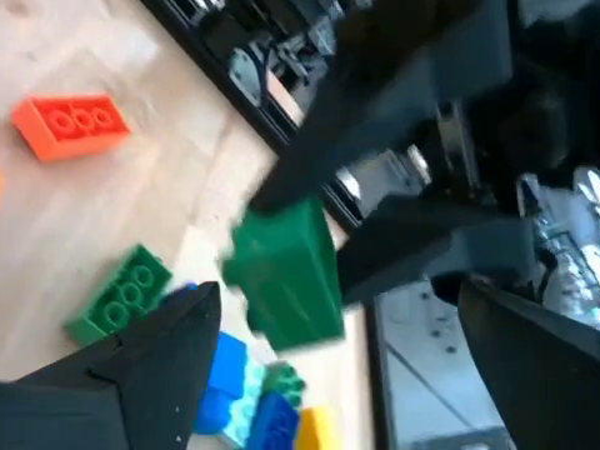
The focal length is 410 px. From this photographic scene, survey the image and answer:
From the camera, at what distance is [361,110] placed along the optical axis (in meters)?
0.109

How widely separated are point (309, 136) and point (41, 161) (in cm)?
20.7

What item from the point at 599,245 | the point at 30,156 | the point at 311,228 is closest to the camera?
the point at 311,228

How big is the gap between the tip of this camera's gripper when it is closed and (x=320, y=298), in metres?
0.010

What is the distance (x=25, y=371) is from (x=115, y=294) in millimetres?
56

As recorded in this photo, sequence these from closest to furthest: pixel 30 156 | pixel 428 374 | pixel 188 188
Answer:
pixel 30 156, pixel 188 188, pixel 428 374

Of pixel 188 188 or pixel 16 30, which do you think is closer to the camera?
pixel 16 30

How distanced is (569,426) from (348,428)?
0.380m

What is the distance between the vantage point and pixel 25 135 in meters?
0.235

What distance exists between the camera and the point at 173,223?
32.0 centimetres

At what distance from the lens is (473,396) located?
4.121 m

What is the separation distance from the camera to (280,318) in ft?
0.340

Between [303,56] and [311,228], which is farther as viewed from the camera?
[303,56]

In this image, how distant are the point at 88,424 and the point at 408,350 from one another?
3341 mm

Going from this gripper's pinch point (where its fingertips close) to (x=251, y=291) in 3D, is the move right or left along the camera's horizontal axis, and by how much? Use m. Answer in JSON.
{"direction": "left", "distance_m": 0.022}

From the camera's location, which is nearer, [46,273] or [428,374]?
[46,273]

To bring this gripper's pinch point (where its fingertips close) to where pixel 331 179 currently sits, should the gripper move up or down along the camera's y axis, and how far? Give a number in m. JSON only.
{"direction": "up", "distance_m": 0.031}

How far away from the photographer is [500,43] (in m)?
0.104

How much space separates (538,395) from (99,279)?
0.239 metres

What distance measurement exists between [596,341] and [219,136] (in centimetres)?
40.4

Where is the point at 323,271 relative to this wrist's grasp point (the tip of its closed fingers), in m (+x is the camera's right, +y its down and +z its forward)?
(-0.005, -0.008, -0.010)

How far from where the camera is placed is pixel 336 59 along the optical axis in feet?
0.456

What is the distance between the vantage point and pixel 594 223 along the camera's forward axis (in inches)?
150.55

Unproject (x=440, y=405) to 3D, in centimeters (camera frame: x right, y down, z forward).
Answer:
(113.8, 146.1, 324.5)

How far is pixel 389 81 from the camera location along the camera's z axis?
10.9cm

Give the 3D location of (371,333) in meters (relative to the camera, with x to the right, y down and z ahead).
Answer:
(0.095, 0.143, 0.534)

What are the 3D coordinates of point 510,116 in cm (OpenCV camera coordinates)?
(7.1, -3.6, 13.6)
